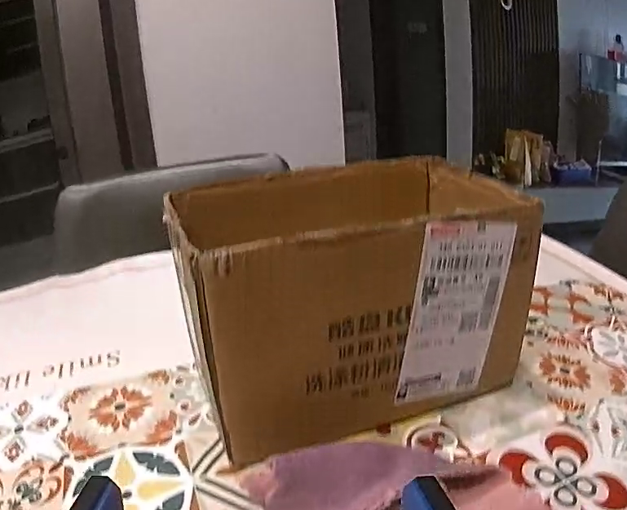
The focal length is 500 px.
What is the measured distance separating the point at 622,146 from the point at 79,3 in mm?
3197

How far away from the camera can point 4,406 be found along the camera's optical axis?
1.188ft

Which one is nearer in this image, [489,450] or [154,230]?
[489,450]

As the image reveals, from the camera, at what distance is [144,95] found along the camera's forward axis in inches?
52.44

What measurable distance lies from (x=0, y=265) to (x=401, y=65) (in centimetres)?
287.7

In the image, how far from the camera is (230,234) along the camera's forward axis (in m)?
0.388

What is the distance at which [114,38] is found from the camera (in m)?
1.249

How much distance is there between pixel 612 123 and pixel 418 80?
51.64 inches

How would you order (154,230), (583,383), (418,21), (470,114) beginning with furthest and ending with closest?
1. (418,21)
2. (470,114)
3. (154,230)
4. (583,383)

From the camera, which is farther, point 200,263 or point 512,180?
point 512,180

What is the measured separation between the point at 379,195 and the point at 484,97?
95.82 inches

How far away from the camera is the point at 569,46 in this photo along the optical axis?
102.06 inches

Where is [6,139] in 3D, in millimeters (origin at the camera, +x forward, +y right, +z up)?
(2808, -1959, 853)

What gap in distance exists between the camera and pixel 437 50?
2765 mm

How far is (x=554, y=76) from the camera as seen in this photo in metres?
2.628

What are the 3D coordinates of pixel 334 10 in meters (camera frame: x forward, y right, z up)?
(1.423, 0.080, 0.762)

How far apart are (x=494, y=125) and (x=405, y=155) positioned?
0.880 meters

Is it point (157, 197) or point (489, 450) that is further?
point (157, 197)

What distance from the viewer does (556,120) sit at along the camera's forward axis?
2734mm

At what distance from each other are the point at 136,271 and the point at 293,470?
1.440 ft

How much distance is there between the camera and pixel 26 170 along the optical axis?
9.347ft

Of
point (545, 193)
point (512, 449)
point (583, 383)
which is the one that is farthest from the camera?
point (545, 193)

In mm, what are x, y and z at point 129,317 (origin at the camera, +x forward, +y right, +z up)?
(501, -194, -62)
